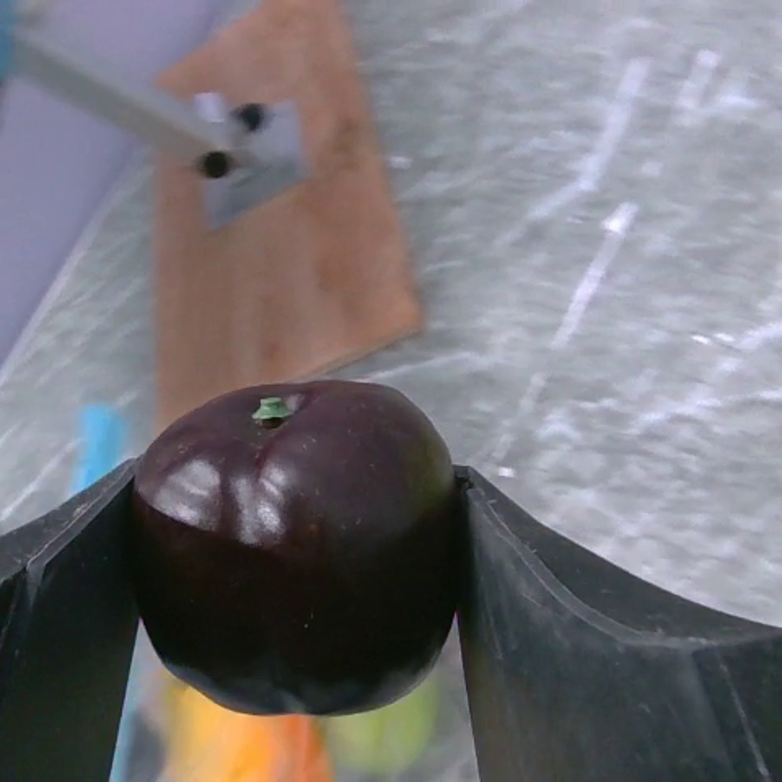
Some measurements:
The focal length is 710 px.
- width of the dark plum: 6 centimetres
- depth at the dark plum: 11 centimetres
